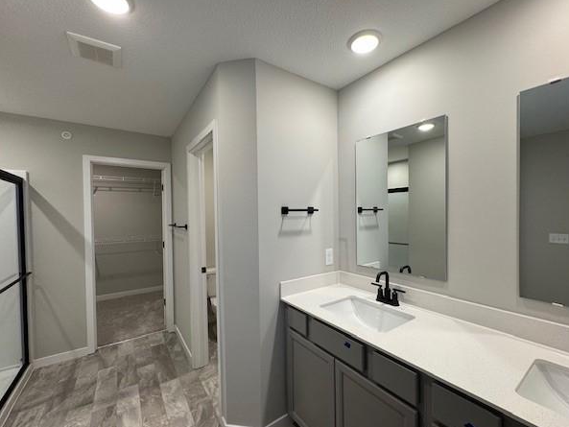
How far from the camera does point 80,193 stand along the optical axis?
2779 millimetres

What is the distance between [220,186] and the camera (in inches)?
68.9

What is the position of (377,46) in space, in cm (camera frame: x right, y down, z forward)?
(58, -103, 155)

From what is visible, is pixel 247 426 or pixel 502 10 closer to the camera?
pixel 502 10

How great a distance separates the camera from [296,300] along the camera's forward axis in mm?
1680

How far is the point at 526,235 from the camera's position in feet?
3.74

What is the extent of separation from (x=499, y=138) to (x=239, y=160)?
144cm

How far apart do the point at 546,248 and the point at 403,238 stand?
26.9 inches

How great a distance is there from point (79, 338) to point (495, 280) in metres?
3.78

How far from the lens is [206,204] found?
3501 mm

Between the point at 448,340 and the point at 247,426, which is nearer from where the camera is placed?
the point at 448,340

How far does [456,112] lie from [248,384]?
6.93 ft

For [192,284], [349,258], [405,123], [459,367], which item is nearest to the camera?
[459,367]

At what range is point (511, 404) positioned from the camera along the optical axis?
739mm

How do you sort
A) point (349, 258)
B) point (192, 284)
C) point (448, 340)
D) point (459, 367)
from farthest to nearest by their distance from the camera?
point (192, 284), point (349, 258), point (448, 340), point (459, 367)

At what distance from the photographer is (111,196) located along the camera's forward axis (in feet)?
15.2

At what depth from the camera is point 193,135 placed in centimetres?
235

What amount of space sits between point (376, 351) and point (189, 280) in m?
1.97

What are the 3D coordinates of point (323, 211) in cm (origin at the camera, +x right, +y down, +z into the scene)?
(32, -1, 200)

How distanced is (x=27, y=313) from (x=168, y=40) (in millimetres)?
2908

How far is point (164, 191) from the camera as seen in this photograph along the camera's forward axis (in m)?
3.25

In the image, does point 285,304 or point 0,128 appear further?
point 0,128

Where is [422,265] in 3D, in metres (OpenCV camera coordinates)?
(0.86, 0.32, 1.54)
